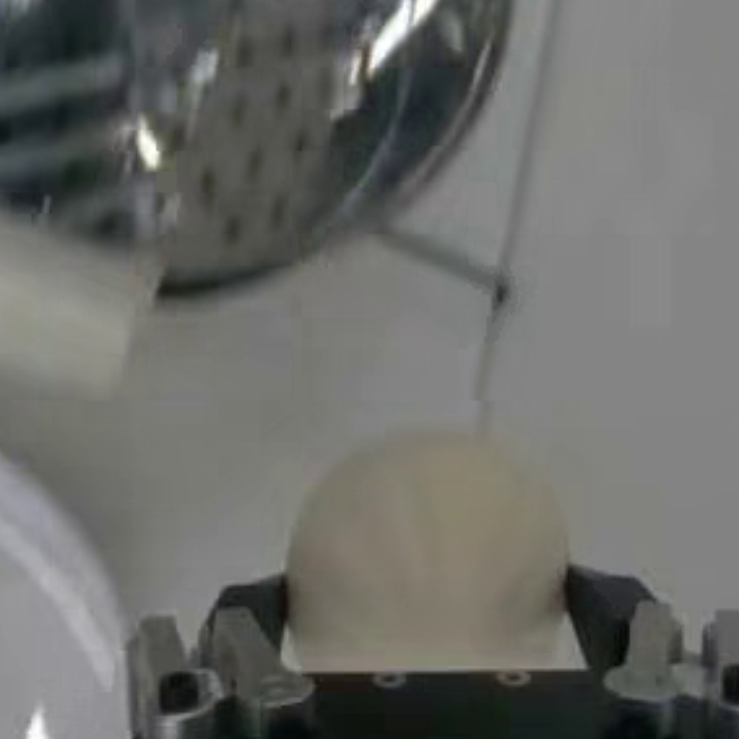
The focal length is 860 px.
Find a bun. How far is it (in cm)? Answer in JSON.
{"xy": [430, 545], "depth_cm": 22.3}
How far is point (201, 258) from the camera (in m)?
0.355
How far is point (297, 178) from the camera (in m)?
0.379
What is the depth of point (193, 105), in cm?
35.8
